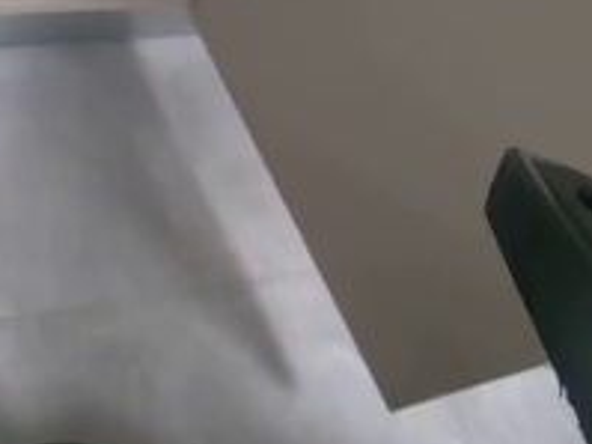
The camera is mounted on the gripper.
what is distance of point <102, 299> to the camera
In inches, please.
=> 33.5
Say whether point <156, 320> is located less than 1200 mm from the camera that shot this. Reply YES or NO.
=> YES
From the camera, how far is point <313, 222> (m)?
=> 0.827
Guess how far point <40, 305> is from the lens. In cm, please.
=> 81.7
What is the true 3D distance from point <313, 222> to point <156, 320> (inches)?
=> 6.6
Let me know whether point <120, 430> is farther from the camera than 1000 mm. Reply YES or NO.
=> NO
